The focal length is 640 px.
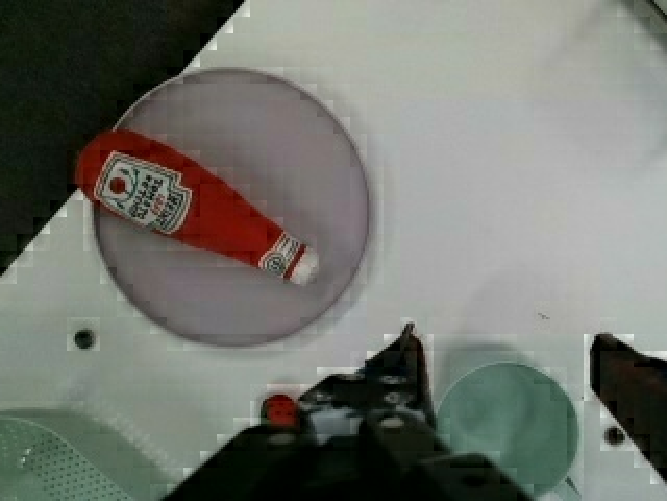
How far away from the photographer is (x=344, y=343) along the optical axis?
0.604 meters

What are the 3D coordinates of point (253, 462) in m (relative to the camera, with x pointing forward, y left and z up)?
(0.099, 0.012, -0.032)

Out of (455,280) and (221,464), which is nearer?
(221,464)

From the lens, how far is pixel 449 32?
1.958ft

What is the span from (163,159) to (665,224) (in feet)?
1.516

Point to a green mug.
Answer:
[507, 424]

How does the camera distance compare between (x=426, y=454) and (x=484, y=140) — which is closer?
(x=426, y=454)

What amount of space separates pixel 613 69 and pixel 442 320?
28.9 cm

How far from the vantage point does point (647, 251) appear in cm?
59.0

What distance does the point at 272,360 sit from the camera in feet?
1.987

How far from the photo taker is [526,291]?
23.46 inches

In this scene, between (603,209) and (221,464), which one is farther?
(603,209)

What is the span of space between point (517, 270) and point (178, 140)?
0.336m

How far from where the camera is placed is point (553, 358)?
595 mm

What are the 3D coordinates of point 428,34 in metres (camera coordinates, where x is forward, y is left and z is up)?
(0.597, -0.089, 0.203)

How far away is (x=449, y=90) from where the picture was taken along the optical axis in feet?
1.957

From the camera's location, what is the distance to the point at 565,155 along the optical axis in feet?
1.946

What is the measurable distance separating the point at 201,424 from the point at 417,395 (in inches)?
20.40
